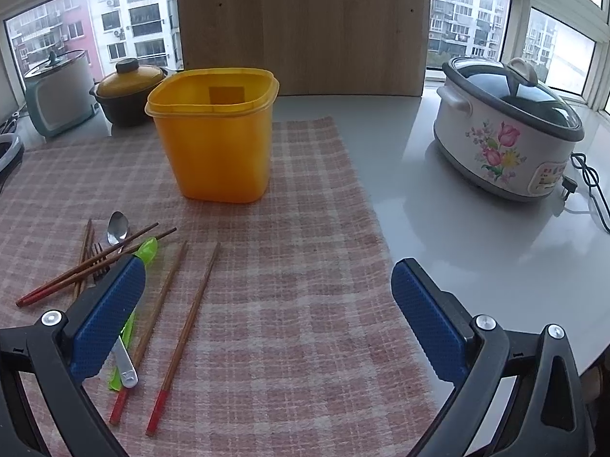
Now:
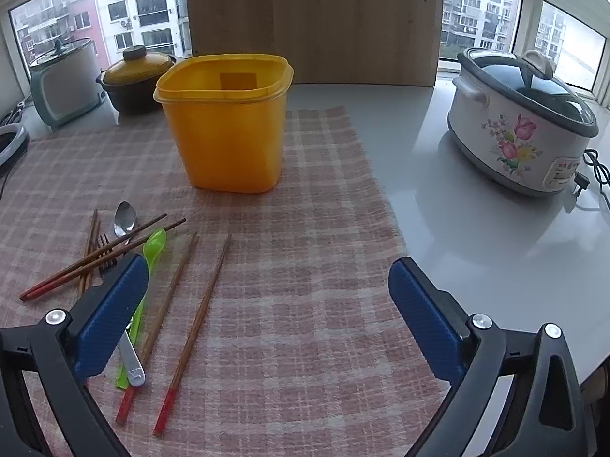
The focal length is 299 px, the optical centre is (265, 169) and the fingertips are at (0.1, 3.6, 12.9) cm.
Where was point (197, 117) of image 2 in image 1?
[186, 129]
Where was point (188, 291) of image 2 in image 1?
[178, 297]
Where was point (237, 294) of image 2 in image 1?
[226, 300]
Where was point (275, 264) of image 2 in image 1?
[262, 270]
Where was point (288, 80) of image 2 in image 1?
[274, 94]
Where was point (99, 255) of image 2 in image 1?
[93, 262]
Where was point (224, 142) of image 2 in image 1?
[213, 154]
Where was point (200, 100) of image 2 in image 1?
[189, 113]
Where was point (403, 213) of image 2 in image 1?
[387, 221]
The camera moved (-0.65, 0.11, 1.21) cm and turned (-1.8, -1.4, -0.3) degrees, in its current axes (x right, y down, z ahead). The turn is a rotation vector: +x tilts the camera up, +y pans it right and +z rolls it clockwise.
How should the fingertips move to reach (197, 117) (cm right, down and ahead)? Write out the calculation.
In image 1: (186, 129)
Lens distortion: small
With the camera's turn undone = (186, 129) rotated by (1.8, 1.4, 0.3) degrees = (194, 119)
Parallax in x = 194 − 197 = -3 px, too small to triangulate
Depth ≈ 29.2 cm
Right of the camera ≈ -6.9 cm
Down from the camera ≈ -5.3 cm
From the fingertips = (right, down, depth) − fingertips = (-6.9, -5.3, 29.2) − (0.1, 3.6, 12.9) = (-7.0, -8.9, 16.3) cm
If I closed now, would that point be between the fingertips? no
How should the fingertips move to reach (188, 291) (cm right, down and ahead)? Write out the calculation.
In image 1: (178, 297)
Lens distortion: too large to triangulate
Depth ≈ 26.8 cm
Right of the camera ≈ -7.6 cm
Down from the camera ≈ 12.0 cm
From the fingertips = (right, down, depth) − fingertips = (-7.6, 12.0, 26.8) − (0.1, 3.6, 12.9) = (-7.7, 8.4, 13.9) cm
If I closed now, would that point be between the fingertips? no
